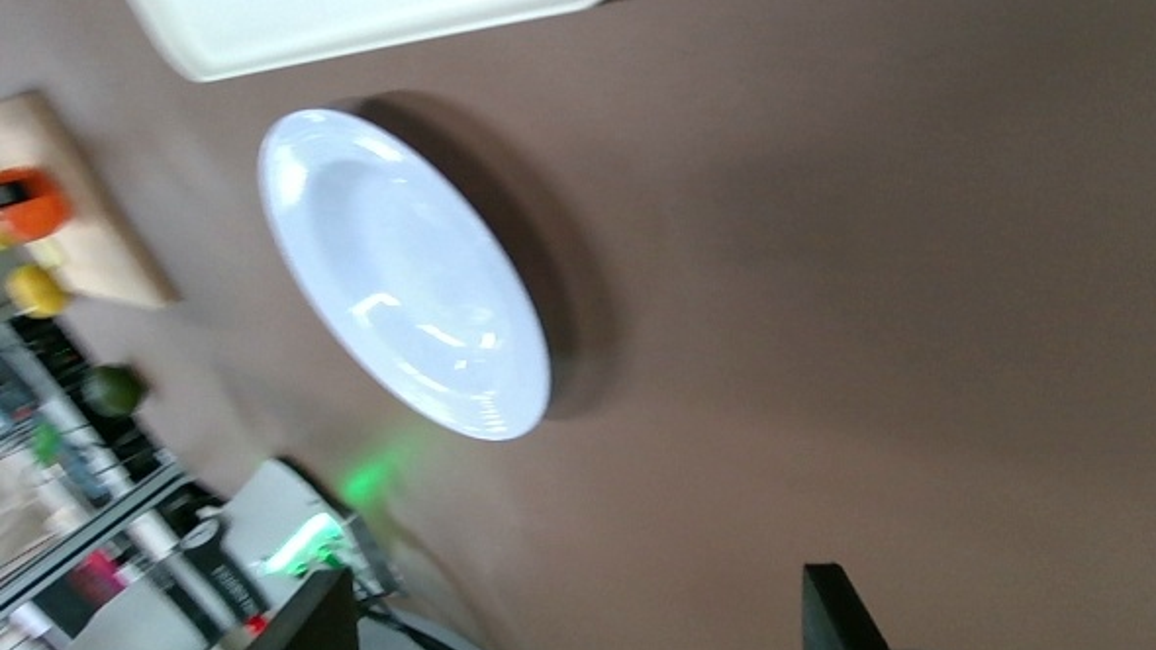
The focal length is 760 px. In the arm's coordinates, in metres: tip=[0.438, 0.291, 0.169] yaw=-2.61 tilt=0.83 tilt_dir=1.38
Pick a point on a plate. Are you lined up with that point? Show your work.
Plate: pixel (388, 253)
Where the gripper would land if lowered straight down: (874, 215)
Gap right in the picture ≈ -0.279 m
Gap up in the picture ≈ -0.128 m
Picture right, in the arm's axes = (cos(yaw), sin(yaw)) = (cos(-2.61), sin(-2.61)) = (-0.862, -0.507)
Picture up, in the arm's axes = (-sin(yaw), cos(yaw)) = (0.507, -0.862)
Move = gap right × picture right + gap up × picture up = -0.279 × (-0.862, -0.507) + (-0.128) × (0.507, -0.862) = (0.176, 0.252) m
Goal = tip + move = (0.438, 0.291) + (0.176, 0.252) = (0.614, 0.543) m
Distance to move = √(0.176² + 0.252²) = 0.307 m
Lined up (within 0.02 m)? 0.307 ≥ 0.02, so no
